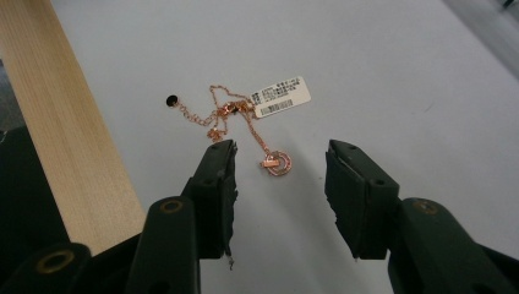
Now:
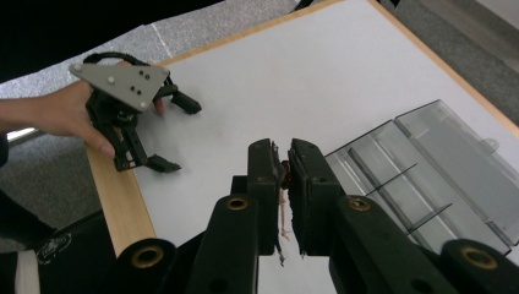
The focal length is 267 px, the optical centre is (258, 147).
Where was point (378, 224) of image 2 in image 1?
on the gripper
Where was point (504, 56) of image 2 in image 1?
out of view
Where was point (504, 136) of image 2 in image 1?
out of view
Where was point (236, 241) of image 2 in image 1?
on the gripper
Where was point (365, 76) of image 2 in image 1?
out of view
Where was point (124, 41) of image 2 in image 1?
out of view
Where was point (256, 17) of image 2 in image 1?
out of view
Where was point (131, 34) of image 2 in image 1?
out of view
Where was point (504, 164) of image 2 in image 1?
out of view
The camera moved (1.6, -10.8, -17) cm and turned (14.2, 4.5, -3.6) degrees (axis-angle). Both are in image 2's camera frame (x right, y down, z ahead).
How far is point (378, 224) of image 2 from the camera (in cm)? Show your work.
In image 1: it moves with the camera, so can't triangulate
Estimated depth: about 6.4 cm
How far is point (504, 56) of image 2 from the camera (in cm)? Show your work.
In image 1: out of view, so can't triangulate
Estimated depth: about 137.2 cm
